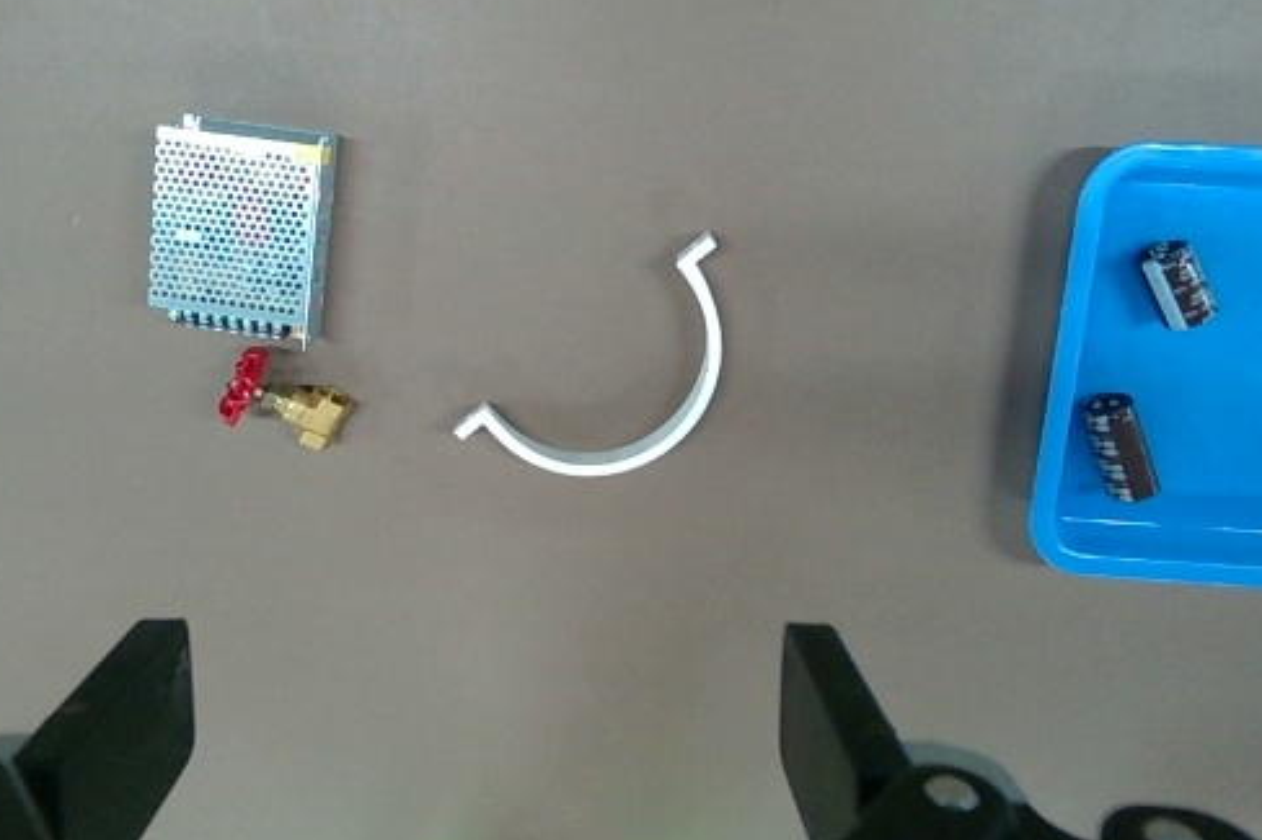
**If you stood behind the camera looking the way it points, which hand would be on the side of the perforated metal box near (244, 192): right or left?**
left

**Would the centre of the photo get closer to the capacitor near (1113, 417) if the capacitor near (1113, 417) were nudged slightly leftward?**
yes

